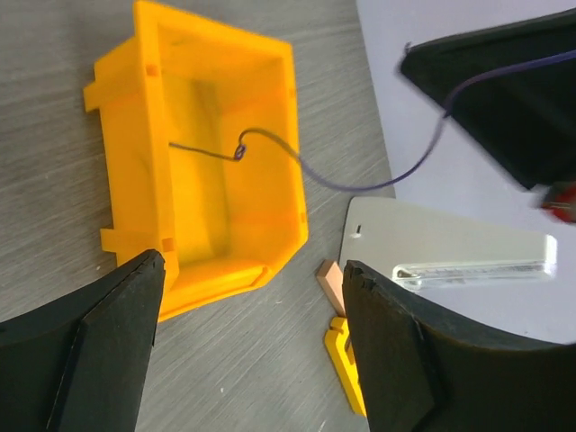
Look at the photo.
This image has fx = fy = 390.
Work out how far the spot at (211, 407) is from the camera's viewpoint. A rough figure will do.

31 centimeters

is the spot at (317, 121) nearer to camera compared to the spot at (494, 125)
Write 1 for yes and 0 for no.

0

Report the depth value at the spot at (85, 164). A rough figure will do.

24 centimeters

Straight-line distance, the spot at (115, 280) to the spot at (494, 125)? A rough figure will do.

15 centimeters

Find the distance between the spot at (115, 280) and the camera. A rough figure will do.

11 centimeters

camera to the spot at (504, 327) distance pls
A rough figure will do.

62 centimeters

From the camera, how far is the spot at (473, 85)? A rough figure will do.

16 centimeters

